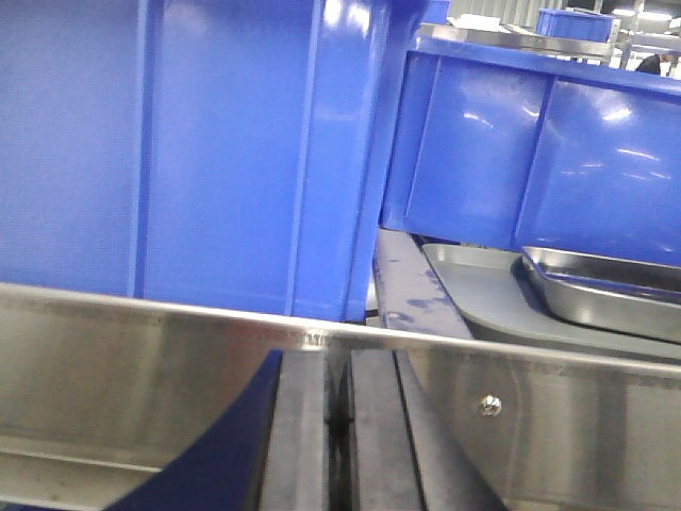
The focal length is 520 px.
Relative to the camera, is the spot at pixel (x=508, y=480) farther off than the spot at pixel (x=261, y=426)?
yes
How far is the spot at pixel (x=133, y=187) from where the picture was taken (mm)?
225
For the log: distance between the spot at pixel (x=261, y=426) and the spot at pixel (x=133, y=187) (mm)?
166
Looking at this photo, is the spot at pixel (x=576, y=415) farther from the camera than the spot at pixel (x=664, y=82)?
no
What is the depth value of the spot at pixel (x=495, y=397) (mm)?
222
